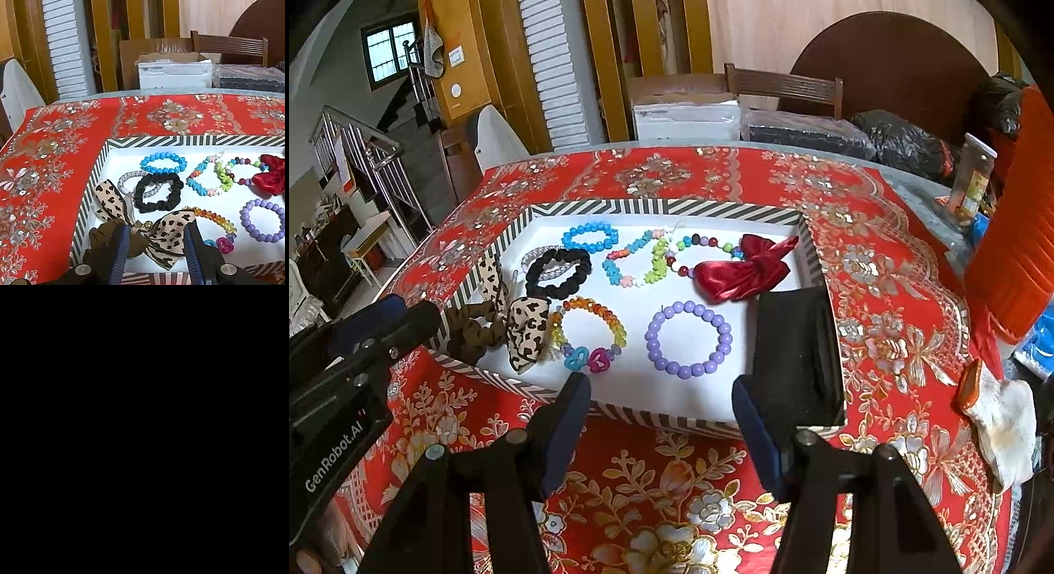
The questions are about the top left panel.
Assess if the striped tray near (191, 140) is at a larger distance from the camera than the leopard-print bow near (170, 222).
yes
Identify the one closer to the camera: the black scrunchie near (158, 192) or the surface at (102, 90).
black scrunchie near (158, 192)
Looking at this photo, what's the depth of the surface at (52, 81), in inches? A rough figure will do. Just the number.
45
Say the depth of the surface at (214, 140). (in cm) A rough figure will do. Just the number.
35
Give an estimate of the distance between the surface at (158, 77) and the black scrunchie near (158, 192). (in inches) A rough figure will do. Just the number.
21
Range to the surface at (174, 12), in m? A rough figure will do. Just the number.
0.93
